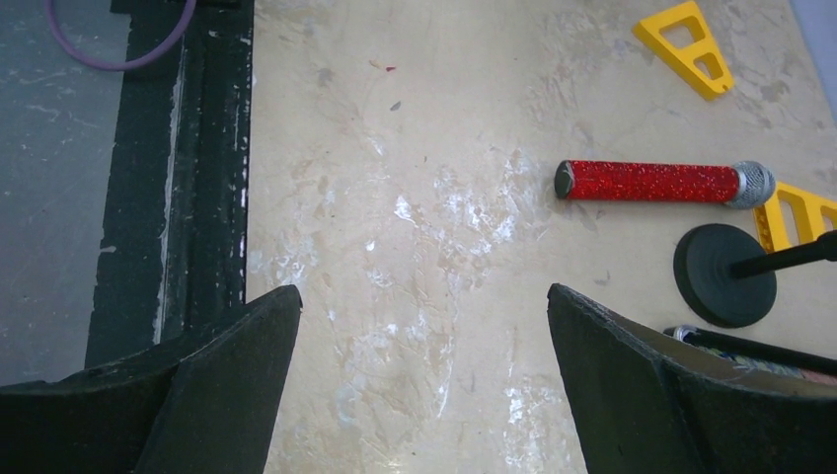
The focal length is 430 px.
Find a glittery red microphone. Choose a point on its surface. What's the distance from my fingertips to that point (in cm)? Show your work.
Where the fingertips would meet: at (420, 319), depth ≈ 14.8 cm
Glittery red microphone: at (739, 185), depth ≈ 43.2 cm
Ahead = object depth - fingertip depth = 43.2 - 14.8 = 28.4 cm
Right of the fingertips ≈ 32.1 cm
Down from the fingertips ≈ -8.5 cm
Straight-line distance = sqrt(ahead^2 + right^2 + down^2) = sqrt(28.4^2 + 32.1^2 + (-8.5)^2) = 43.7 cm
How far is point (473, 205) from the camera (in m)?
0.421
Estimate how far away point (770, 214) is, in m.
0.462
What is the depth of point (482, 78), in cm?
46.5
